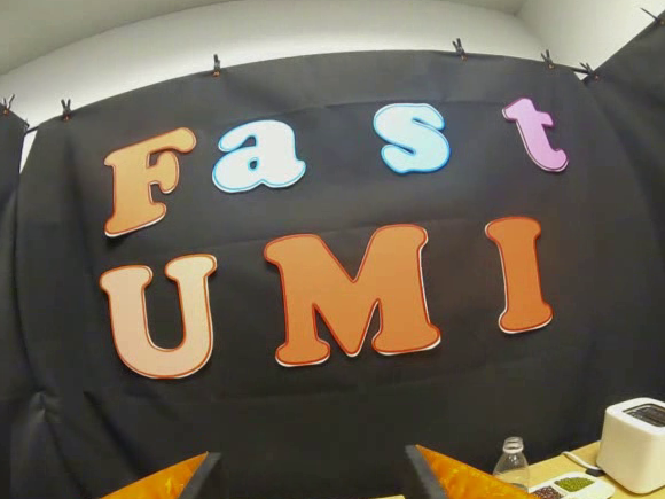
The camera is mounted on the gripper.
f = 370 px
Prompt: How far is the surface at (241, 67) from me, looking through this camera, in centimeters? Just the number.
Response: 112.1

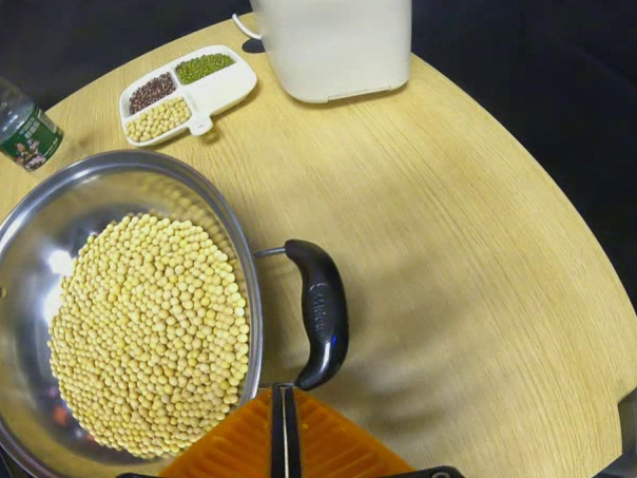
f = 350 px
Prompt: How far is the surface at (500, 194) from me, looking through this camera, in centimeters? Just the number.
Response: 22.4

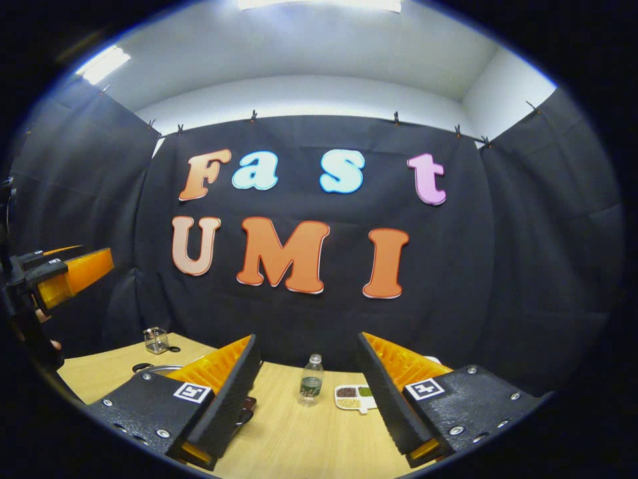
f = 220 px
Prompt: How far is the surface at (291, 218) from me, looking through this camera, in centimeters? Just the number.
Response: 80.8

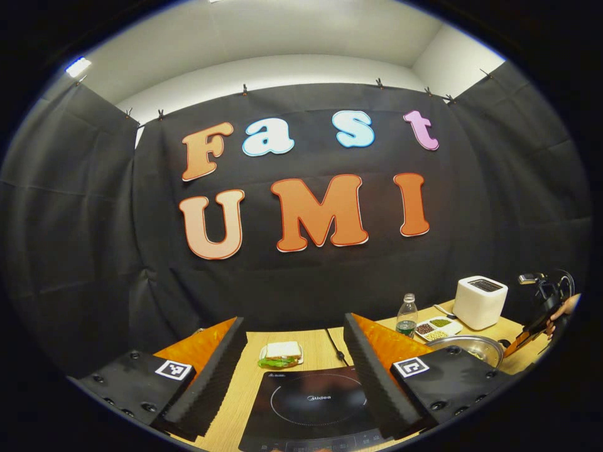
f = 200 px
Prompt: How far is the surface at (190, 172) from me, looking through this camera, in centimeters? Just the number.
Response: 82.5

